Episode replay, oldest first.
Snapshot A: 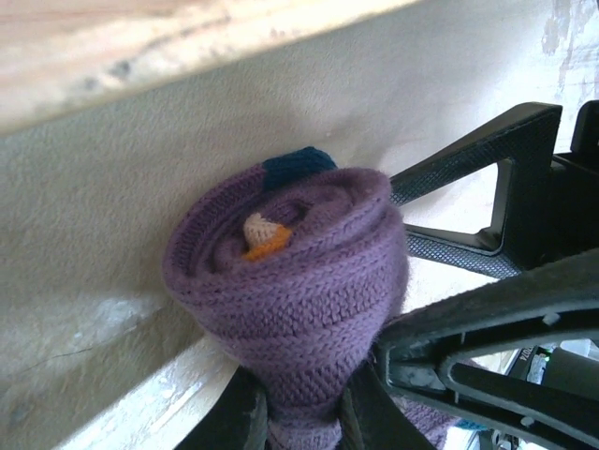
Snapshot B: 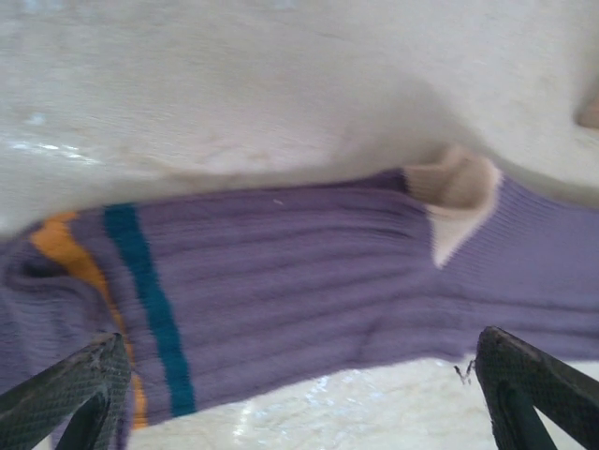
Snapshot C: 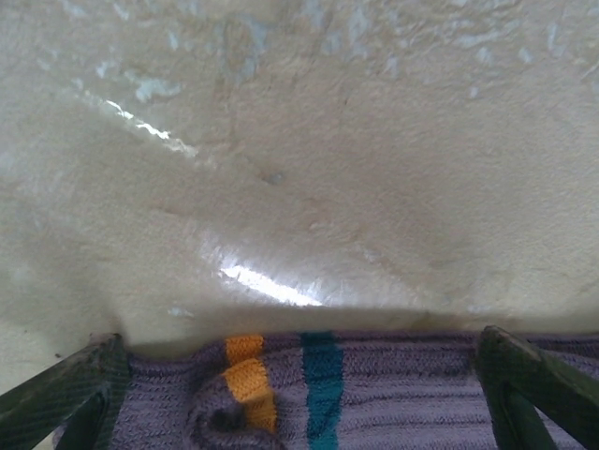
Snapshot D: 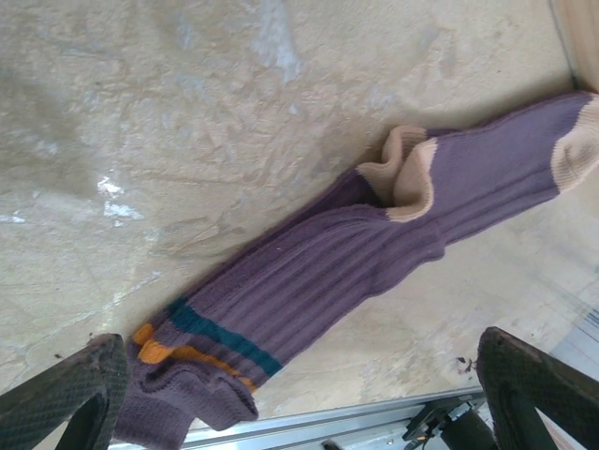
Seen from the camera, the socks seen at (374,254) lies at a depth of 20 centimetres.
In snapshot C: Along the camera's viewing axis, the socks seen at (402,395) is 10 centimetres out.
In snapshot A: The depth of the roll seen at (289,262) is 6 centimetres.
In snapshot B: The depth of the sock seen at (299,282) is 14 centimetres.
